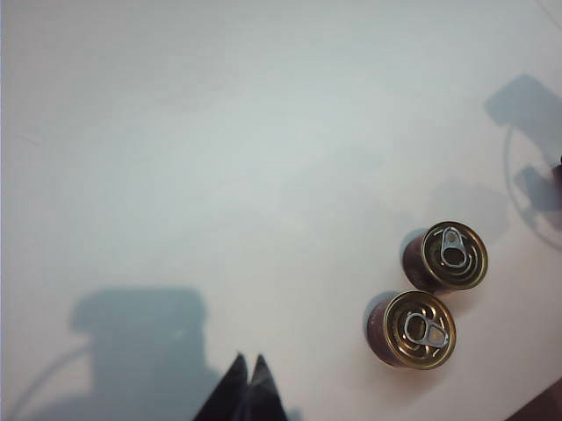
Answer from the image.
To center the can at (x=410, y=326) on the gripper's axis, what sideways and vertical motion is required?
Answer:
Shift 9.4 cm right and 12.9 cm down.
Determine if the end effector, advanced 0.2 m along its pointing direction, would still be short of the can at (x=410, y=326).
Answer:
No.
